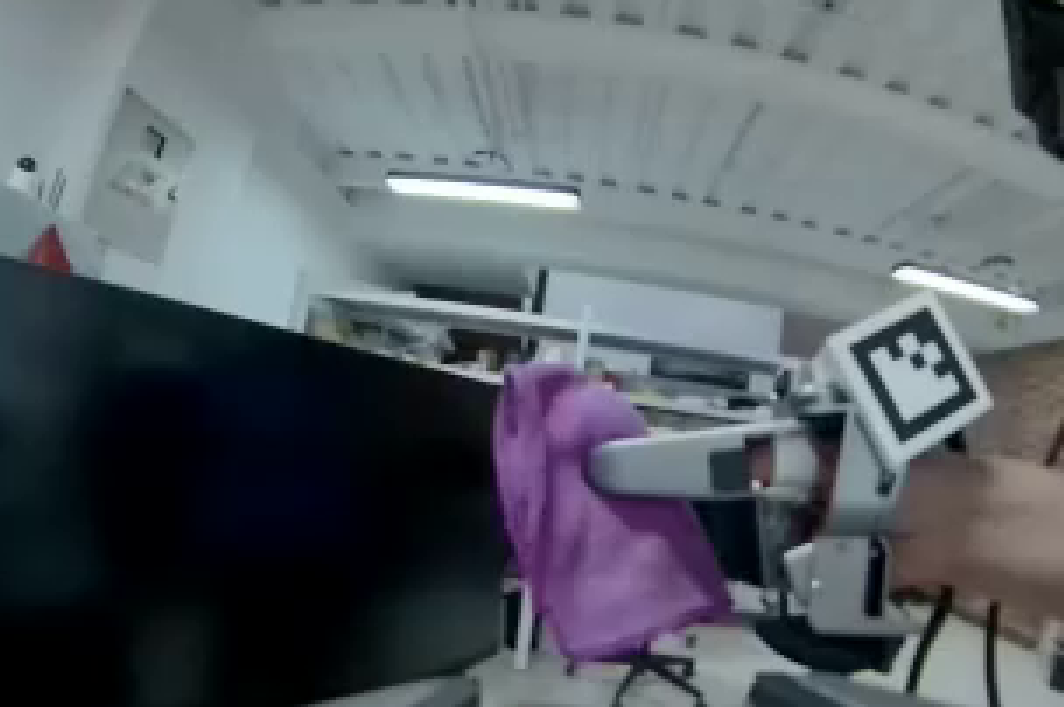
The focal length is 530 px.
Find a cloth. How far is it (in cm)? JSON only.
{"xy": [617, 575], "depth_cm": 22.8}
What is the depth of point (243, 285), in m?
2.165
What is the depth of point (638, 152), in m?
2.763
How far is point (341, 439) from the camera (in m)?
0.408
